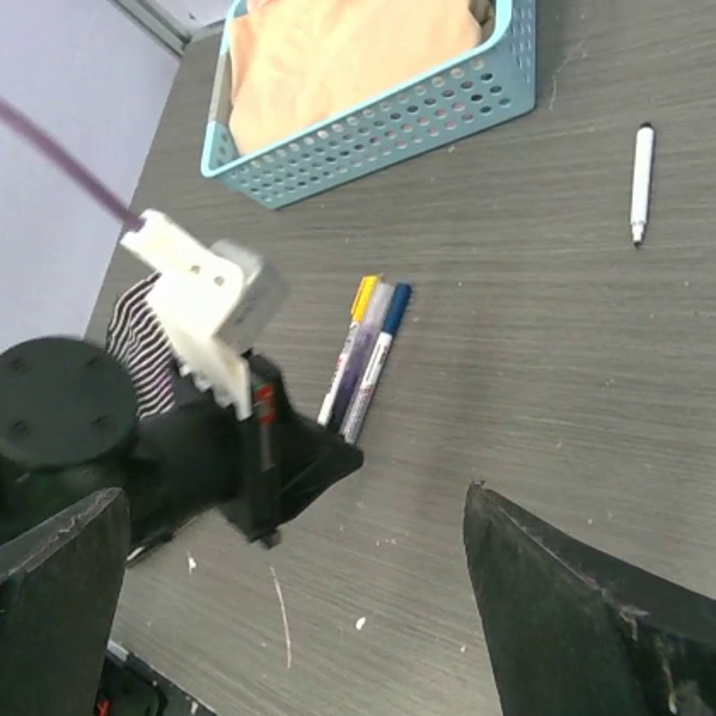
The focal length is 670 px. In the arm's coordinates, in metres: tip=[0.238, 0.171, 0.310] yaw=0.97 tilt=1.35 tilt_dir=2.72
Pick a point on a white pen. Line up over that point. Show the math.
White pen: pixel (643, 144)
Spot straight below the gripper: (633, 620)
Error right in the image ~ 0.065 m
Error up in the image ~ 0.288 m
Image right, in the arm's axes = (cos(yaw), sin(yaw)) = (cos(0.97), sin(0.97)) = (0.565, 0.825)
Image up, in the arm's axes = (-sin(yaw), cos(yaw)) = (-0.825, 0.565)
Move = error right * image right + error up * image up = 0.065 * (0.565, 0.825) + 0.288 * (-0.825, 0.565) = (-0.201, 0.216) m
Goal = tip + move = (0.238, 0.171) + (-0.201, 0.216) = (0.037, 0.387) m
Length of the move = sqrt((-0.201)**2 + 0.216**2) = 0.295 m
Lined up before moving (within 0.02 m)? 0.295 >= 0.02, so no
